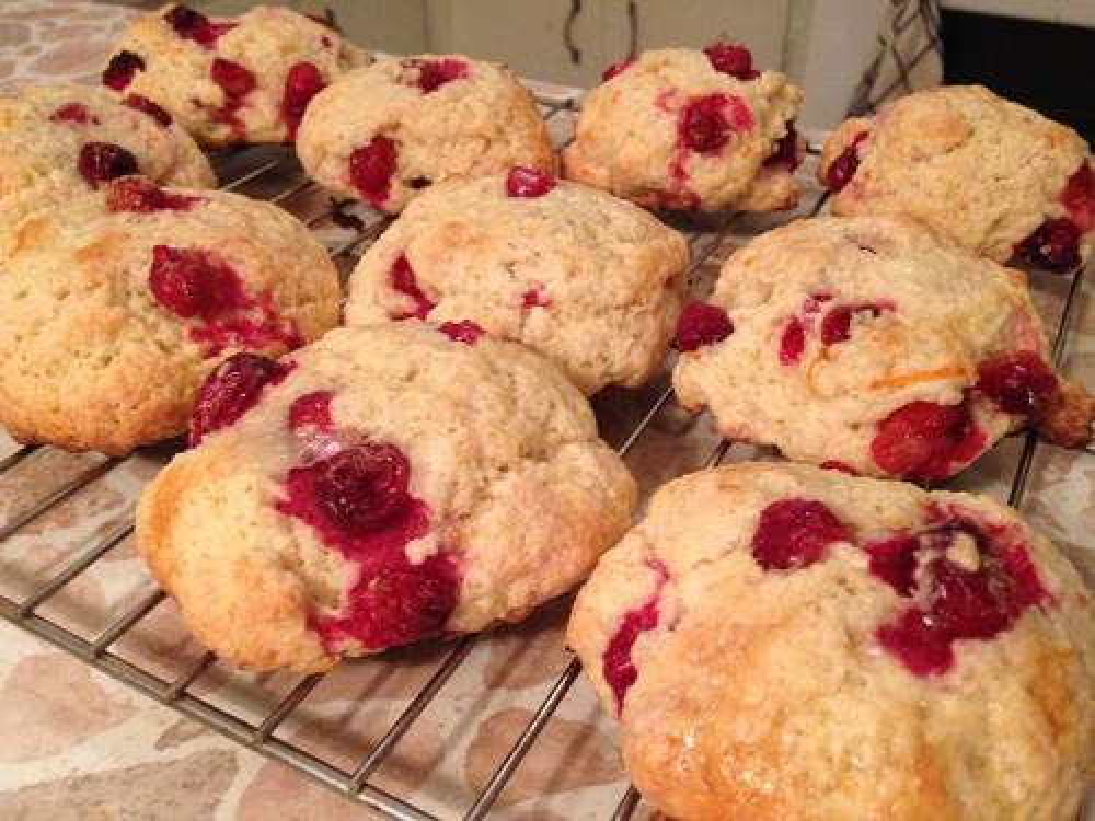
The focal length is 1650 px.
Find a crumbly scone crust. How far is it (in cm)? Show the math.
Pixel: (458, 463)
Edge pixels: (143, 554), (598, 441)
Apparent size = √((598 − 143)² + (554 − 441)²) = 469 px
Actual size ≈ 7.3 cm
Depth = focal length × actual size / apparent size = 1650 × 7.3 / 469 = 25.7 cm
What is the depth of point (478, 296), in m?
0.296
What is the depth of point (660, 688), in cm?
22.9
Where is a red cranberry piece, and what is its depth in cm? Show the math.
Pixel: (796, 533)
Edge pixels: (752, 548), (839, 519)
Apparent size = √((839 − 752)² + (548 − 519)²) = 92 px
Actual size ≈ 1.3 cm
Depth = focal length × actual size / apparent size = 1650 × 1.3 / 92 = 23.3 cm
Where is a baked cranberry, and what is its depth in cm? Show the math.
Pixel: (231, 392)
Edge pixels: (191, 430), (272, 360)
Apparent size = √((272 − 191)² + (430 − 360)²) = 107 px
Actual size ≈ 1.7 cm
Depth = focal length × actual size / apparent size = 1650 × 1.7 / 107 = 26.2 cm
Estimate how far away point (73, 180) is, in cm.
33.4
